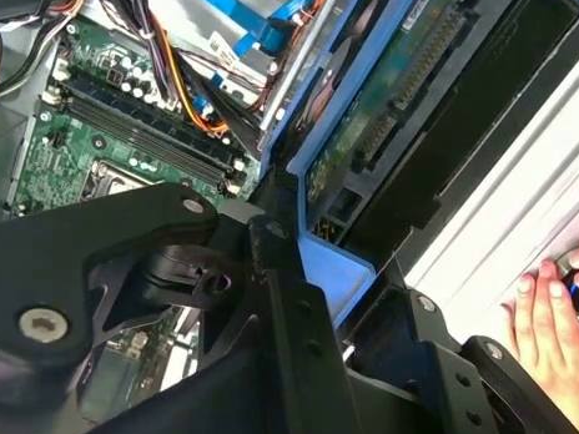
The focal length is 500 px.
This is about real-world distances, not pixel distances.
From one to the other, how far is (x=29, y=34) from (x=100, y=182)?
0.12 metres

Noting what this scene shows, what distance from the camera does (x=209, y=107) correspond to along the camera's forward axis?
0.35 metres

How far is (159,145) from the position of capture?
0.40 meters

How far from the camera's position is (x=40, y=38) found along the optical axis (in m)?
0.36

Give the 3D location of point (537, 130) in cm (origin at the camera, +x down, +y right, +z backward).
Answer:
(-7.1, 20.3, -40.6)

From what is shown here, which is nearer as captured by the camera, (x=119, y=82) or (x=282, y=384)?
(x=282, y=384)

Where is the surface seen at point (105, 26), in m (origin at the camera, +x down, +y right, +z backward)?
(-0.138, -0.133, -0.364)

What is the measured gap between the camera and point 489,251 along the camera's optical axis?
462 millimetres

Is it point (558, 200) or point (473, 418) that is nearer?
point (473, 418)

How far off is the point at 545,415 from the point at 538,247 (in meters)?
0.40

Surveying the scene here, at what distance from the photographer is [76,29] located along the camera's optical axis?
0.36 meters

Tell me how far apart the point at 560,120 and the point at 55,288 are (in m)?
0.42

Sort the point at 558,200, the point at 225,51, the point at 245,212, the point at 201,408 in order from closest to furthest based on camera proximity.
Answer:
the point at 201,408, the point at 245,212, the point at 225,51, the point at 558,200

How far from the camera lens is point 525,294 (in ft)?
1.53

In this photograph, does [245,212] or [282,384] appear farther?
[245,212]

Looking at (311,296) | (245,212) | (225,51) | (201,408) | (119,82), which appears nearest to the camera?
(201,408)

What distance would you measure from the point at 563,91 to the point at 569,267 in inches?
6.32

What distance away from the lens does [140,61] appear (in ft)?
1.21

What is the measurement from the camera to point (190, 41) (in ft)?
1.10

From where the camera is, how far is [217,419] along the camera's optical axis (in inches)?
2.75

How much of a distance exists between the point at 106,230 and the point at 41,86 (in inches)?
13.98

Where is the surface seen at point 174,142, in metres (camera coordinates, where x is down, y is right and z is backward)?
(-0.058, -0.091, -0.393)

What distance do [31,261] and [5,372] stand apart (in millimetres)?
20
